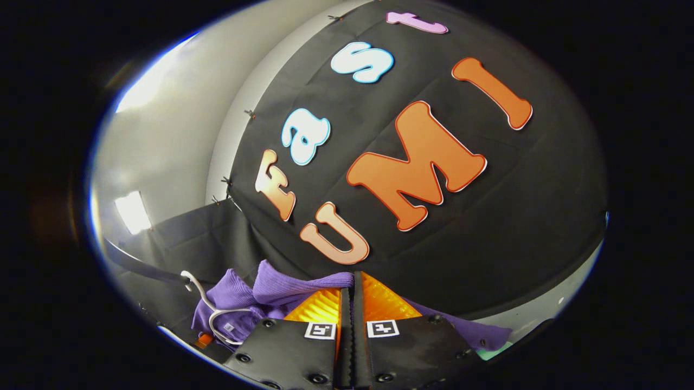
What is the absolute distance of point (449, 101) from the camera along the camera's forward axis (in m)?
0.392

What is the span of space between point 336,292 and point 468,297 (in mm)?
872

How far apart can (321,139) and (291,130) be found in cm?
20.0

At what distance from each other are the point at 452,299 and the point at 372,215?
646 mm

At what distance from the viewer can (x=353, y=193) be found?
655 mm

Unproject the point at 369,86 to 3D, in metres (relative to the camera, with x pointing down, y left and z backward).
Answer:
(-0.464, -0.075, -0.502)

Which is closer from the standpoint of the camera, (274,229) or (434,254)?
(434,254)

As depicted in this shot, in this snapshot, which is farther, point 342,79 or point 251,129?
point 251,129

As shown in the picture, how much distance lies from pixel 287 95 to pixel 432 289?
1296 millimetres

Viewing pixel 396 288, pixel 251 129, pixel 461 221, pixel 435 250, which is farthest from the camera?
pixel 251 129

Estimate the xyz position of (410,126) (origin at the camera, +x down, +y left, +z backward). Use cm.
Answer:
(-26.4, -19.5, -48.4)

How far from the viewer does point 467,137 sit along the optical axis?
409 mm

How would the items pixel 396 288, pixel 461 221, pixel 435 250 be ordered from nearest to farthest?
pixel 461 221
pixel 435 250
pixel 396 288

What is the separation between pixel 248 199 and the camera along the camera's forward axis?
1.028 meters

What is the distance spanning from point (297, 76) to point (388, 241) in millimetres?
1000

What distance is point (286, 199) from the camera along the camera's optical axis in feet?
2.782

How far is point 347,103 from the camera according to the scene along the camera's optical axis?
56.7 cm

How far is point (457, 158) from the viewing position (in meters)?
0.446

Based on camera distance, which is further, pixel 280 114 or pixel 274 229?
pixel 274 229

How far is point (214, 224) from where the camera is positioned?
846 mm

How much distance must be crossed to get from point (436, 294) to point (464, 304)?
206 millimetres

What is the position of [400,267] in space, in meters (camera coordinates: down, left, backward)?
(0.330, -0.222, -0.662)

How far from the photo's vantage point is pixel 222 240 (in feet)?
2.655
